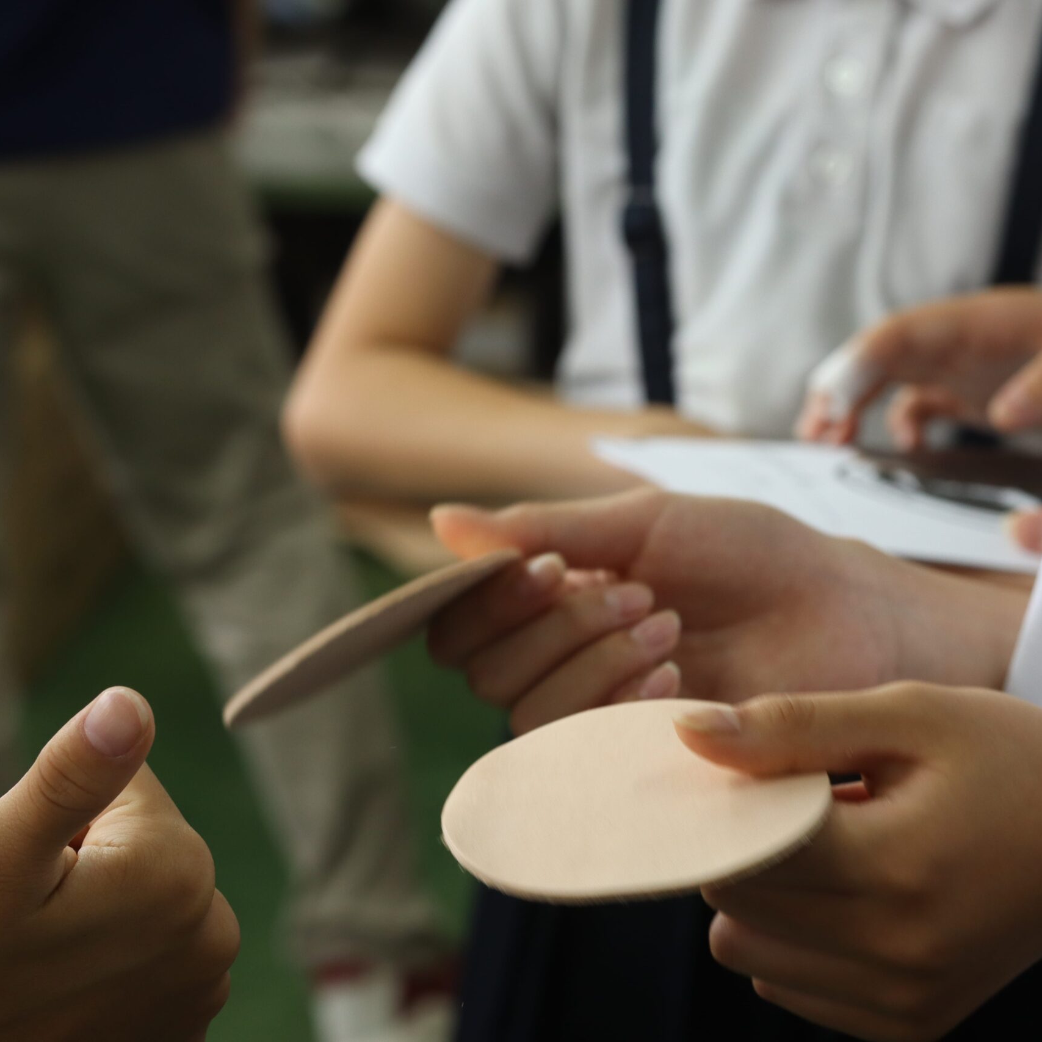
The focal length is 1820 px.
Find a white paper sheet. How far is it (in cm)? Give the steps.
Location: (824, 497)
Edges: (602, 437), (1036, 560)
Span in the image = √((1036 − 602)² + (560 − 437)²) = 451 px
True span ≈ 17.5 cm
Distance from the camera = focal length × true span ÷ span in the image = 1820 × 17.5 ÷ 451 = 70.6 cm
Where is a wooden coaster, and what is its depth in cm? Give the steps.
Location: (621, 813)
Edges: (446, 813), (827, 809)
Span in the image = √((827 − 446)² + (813 − 809)²) = 381 px
True span ≈ 9.0 cm
Distance from the camera = focal length × true span ÷ span in the image = 1820 × 9.0 ÷ 381 = 43.0 cm
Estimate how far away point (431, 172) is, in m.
0.973
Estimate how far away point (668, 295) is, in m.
0.940
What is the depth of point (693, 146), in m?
0.916
